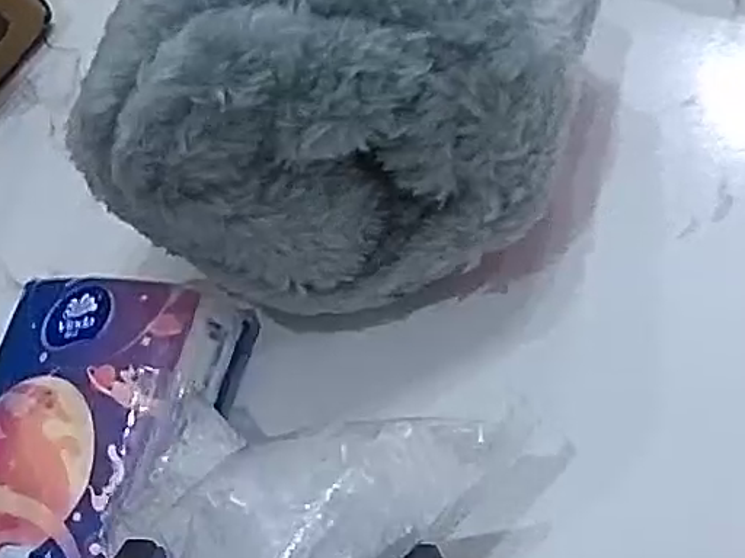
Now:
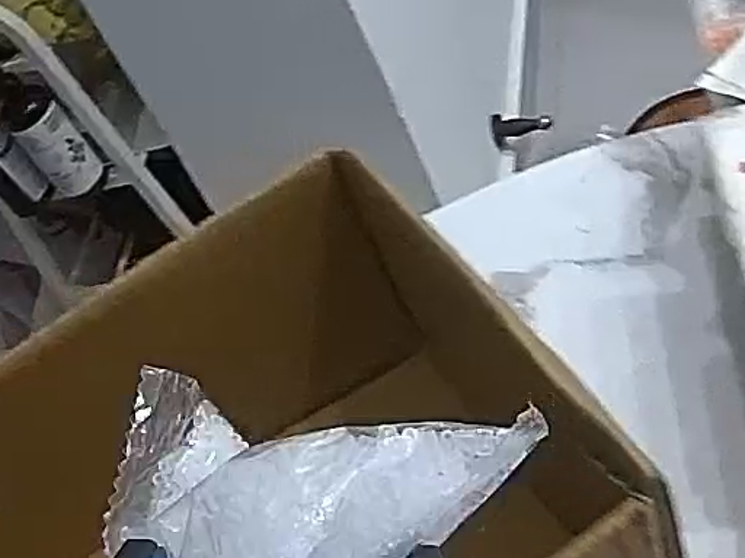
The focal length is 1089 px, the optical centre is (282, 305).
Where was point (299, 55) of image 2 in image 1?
out of view
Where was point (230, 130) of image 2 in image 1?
out of view
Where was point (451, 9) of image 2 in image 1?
out of view
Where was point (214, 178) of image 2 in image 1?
out of view
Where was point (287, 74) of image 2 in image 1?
out of view
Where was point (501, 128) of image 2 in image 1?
out of view
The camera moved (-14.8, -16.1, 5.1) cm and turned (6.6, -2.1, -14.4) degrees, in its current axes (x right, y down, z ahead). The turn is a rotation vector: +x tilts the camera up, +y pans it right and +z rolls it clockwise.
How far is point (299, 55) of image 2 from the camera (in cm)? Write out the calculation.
Same point in image 1: out of view, so can't triangulate
Depth ≈ 100.1 cm
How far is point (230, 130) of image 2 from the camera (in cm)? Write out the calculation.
Same point in image 1: out of view, so can't triangulate
Depth ≈ 108.8 cm
